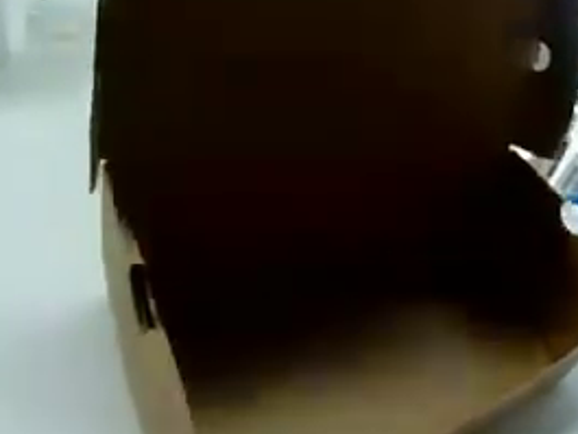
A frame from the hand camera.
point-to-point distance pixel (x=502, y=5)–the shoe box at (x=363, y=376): 22 centimetres
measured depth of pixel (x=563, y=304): 28 centimetres
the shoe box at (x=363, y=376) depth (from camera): 24 centimetres
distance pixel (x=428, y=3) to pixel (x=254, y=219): 15 centimetres
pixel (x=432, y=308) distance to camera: 29 centimetres
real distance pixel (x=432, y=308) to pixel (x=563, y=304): 10 centimetres
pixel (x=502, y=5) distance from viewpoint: 23 centimetres
